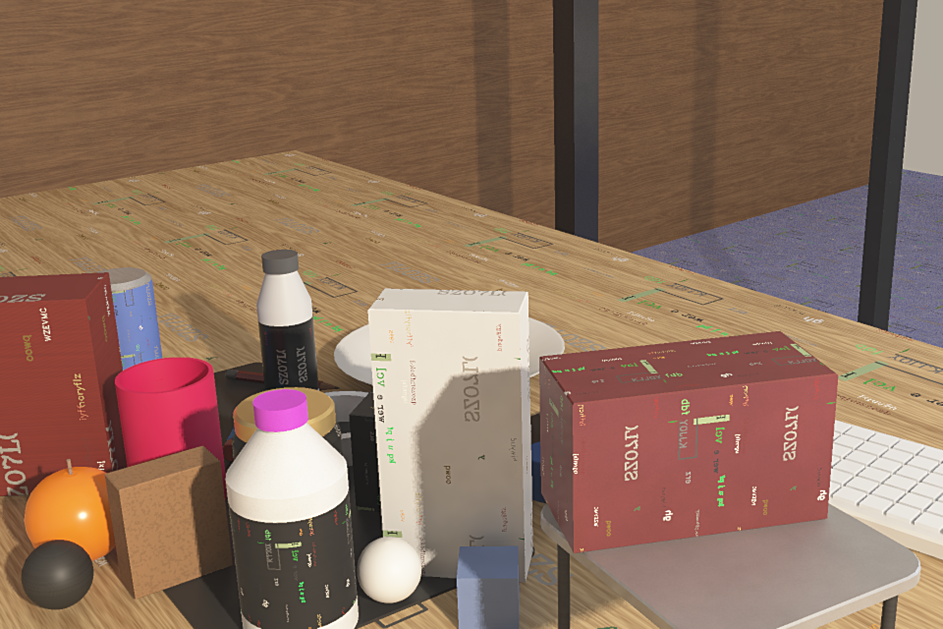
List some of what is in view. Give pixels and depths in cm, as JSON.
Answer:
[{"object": "box", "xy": [685, 439], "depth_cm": 54.8}, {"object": "block", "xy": [488, 588], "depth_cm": 67.9}]

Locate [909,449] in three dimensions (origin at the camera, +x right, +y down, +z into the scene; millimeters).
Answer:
(323, 100, 854)

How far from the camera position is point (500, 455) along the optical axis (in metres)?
0.703

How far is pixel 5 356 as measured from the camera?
0.828 m

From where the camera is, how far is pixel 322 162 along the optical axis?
198.0 cm

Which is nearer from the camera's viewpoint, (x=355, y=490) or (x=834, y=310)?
(x=355, y=490)

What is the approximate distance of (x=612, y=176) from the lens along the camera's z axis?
426.8 cm

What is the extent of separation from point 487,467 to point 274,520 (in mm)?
138

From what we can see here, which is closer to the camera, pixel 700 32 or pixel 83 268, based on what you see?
pixel 83 268

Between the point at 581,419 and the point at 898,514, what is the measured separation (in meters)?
0.339

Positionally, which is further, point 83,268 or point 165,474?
point 83,268

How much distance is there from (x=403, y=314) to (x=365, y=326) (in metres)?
0.445

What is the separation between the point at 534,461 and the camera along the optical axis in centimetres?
82.4

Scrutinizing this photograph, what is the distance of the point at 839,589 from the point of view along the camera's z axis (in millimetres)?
521

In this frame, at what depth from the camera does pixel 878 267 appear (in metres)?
2.529

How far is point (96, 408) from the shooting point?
0.844 m

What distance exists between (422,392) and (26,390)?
32.5 cm

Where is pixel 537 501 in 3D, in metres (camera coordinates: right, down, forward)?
(0.048, 0.135, 0.834)
